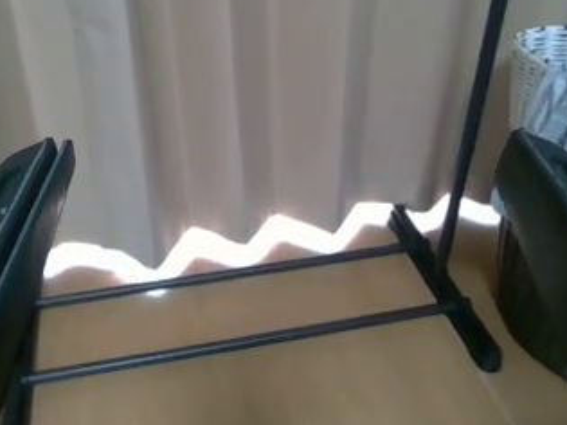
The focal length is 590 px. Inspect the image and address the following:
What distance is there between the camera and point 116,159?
96.1 cm

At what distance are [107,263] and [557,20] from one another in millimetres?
935

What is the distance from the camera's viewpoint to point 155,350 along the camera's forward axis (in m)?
0.999

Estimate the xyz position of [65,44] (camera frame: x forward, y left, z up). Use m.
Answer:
(0.899, 0.346, 0.267)

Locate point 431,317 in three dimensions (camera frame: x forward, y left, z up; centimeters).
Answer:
(106.8, -25.6, -18.4)

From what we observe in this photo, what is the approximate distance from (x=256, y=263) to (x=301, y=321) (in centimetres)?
16.4

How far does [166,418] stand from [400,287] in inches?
19.19

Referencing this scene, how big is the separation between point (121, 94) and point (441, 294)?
657mm

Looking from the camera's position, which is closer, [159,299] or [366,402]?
[366,402]

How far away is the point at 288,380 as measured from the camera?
37.74 inches

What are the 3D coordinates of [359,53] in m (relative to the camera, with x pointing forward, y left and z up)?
(1.007, -0.127, 0.273)

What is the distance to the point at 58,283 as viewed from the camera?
1.110 meters

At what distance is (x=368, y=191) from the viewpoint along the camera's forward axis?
1245mm

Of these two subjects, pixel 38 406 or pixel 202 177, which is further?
pixel 202 177

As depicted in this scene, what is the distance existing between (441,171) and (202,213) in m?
0.488

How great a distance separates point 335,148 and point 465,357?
1.367 feet

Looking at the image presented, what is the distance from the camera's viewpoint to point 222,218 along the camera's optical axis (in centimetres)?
114.8

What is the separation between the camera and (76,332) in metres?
1.022

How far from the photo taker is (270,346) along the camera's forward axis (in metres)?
1.009

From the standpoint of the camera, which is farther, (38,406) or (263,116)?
(263,116)

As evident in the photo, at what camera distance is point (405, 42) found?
103.4 cm
